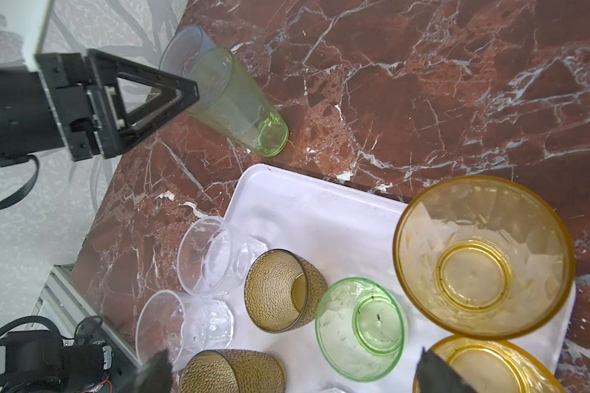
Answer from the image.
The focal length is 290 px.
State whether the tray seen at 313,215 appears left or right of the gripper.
Right.

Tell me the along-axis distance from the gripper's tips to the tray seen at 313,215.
26.6 centimetres.

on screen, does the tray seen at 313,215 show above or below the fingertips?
Above.

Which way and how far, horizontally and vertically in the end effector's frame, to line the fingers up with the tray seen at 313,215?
2.5 centimetres to the right, then 9.9 centimetres down.

